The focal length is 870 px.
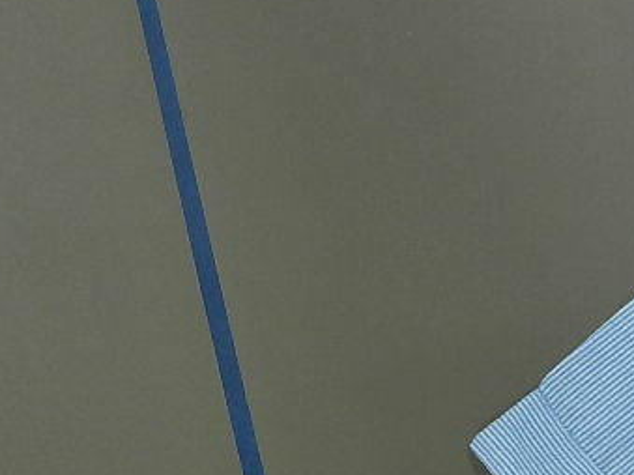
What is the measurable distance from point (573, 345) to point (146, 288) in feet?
0.702

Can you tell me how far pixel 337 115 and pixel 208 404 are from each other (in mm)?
161

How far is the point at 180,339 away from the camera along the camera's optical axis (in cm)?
43.6

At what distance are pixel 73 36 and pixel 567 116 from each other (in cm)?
26.2

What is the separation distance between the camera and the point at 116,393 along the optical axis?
43.2cm

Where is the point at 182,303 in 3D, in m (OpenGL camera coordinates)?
(-0.067, -0.034, -0.441)

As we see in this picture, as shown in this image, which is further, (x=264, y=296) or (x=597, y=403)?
(x=264, y=296)

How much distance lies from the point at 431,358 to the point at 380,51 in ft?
0.534

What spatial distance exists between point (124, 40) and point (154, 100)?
0.038 m

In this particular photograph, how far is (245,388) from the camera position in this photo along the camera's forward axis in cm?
42.6

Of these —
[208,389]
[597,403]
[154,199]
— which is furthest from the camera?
[154,199]

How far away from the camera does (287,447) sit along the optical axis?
0.416 meters

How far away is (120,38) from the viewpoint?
48.1cm

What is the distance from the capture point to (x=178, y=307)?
0.440 meters

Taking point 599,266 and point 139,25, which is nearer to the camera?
point 599,266

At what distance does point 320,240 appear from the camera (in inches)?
17.36

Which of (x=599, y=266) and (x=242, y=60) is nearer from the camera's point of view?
(x=599, y=266)

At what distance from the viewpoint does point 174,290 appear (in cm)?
44.3

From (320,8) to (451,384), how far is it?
0.209 m

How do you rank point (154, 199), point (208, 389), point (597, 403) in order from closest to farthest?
point (597, 403) < point (208, 389) < point (154, 199)

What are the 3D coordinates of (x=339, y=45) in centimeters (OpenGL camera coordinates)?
(1.2, 9.9, -46.7)

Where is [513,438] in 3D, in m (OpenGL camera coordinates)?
(0.093, -0.095, -0.401)

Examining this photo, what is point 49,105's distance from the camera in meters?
0.476
